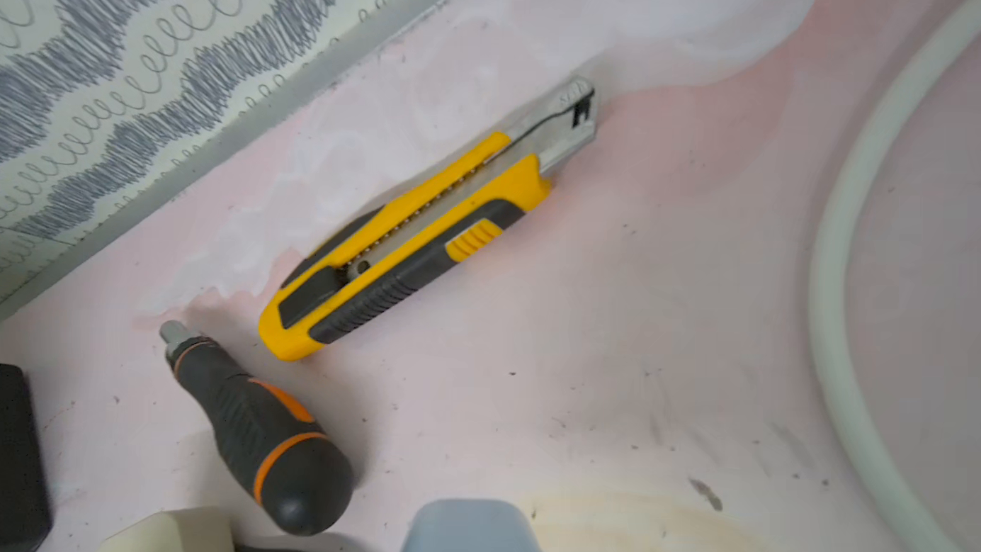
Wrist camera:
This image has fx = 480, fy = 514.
Can I get the width of the box cutter?
A. 0.018 m
B. 0.034 m
Answer: B
How long is it, the box cutter?
A. 0.060 m
B. 0.096 m
C. 0.152 m
D. 0.243 m
Answer: C
Please report the distance between the lens and the screwdriver.
A. 0.118 m
B. 0.348 m
C. 0.242 m
D. 0.169 m
Answer: D
